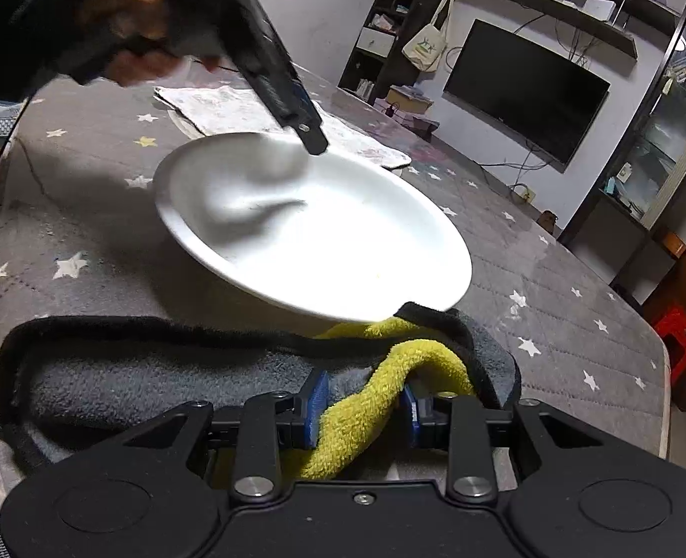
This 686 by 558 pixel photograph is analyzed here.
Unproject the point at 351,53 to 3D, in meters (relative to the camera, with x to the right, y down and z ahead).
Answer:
(0.042, -1.738, 2.499)

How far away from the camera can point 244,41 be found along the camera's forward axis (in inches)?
7.00

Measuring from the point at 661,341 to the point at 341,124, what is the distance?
65.7 cm

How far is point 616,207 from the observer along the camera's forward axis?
1472 millimetres

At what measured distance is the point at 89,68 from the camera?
164 mm

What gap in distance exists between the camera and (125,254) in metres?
0.21

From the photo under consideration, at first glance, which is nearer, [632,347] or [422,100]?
[632,347]

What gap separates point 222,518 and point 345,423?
6.9cm

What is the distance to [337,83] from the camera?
2658 millimetres

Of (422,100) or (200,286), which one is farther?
(422,100)

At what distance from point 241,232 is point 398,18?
272.5cm

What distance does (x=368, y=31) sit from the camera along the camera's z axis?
233.9 cm

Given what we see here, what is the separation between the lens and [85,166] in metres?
0.27

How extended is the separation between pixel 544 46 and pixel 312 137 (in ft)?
7.94

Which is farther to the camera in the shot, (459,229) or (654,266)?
(654,266)

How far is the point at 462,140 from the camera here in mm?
2421

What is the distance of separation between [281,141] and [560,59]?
2.30 metres

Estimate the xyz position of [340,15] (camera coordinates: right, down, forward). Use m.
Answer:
(-0.047, -1.875, 2.179)

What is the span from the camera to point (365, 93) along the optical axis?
2.59 meters

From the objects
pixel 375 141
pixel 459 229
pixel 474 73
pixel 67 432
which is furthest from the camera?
pixel 474 73

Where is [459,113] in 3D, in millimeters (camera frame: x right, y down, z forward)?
(810, -1181, 2377)

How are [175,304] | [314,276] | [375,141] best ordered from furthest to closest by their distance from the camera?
[375,141] → [314,276] → [175,304]

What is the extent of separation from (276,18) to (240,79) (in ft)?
5.97
